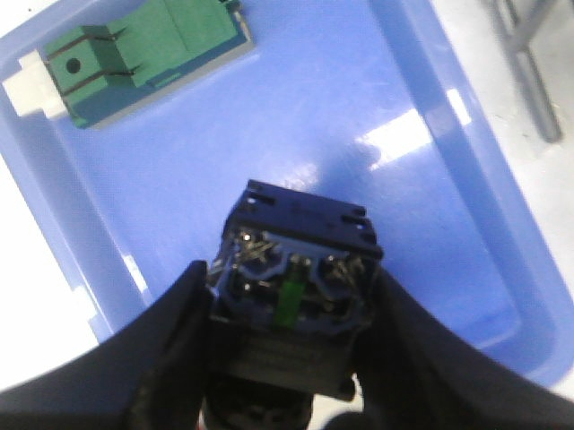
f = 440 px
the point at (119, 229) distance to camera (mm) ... 296
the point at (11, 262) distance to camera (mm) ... 314
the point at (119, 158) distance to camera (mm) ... 292
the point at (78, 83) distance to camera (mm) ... 238
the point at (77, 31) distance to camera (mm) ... 237
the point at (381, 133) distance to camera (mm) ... 264
